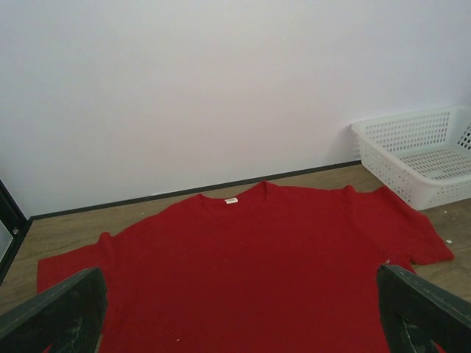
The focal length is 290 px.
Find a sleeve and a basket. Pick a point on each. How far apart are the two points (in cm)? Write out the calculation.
Sleeve: pixel (399, 229), depth ≈ 54.5 cm
Basket: pixel (417, 152), depth ≈ 76.0 cm
Difference across the image ≈ 23.8 cm
Depth difference = 76.0 - 54.5 = 21.5 cm
Distance = √(difference across the image² + depth difference²) = √(23.8² + 21.5²) = 32.1 cm
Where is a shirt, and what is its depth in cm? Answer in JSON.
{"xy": [268, 271], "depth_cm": 48.5}
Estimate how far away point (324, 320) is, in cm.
41.4
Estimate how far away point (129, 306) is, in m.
0.443
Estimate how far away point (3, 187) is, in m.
0.601
